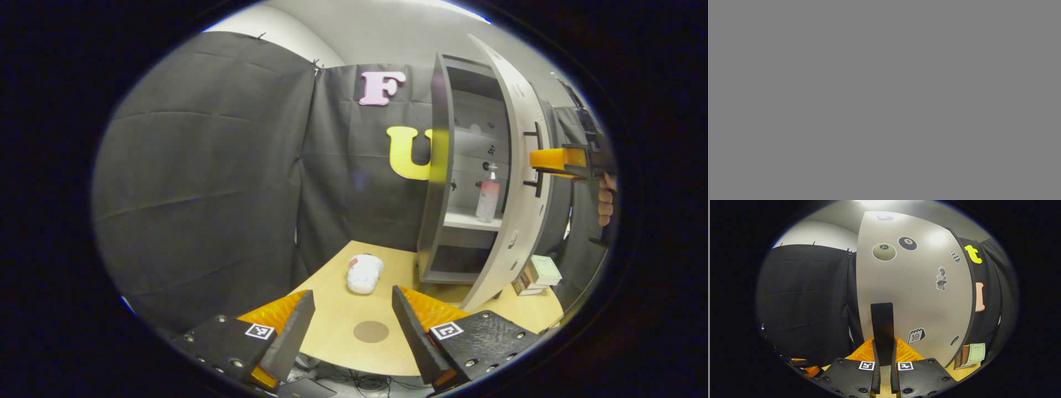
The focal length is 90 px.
**Looking at this photo, what's the depth of the spot at <850, 361>? Give it in cm. Tell me briefly.**
6.3 centimetres, roughly.

**How far does the camera sit from the black vertical door handle at <882, 323>? Give it in cm. Tell me briefly.**
That's 12.0 centimetres.

**depth from camera for the spot at <841, 301>
Give it in cm. Tell me briefly.**
Depth: 103.1 centimetres.

**What's the range from the camera to the spot at <837, 324>? Give it in cm. Tell me briefly.**
Estimated at 95.1 centimetres.

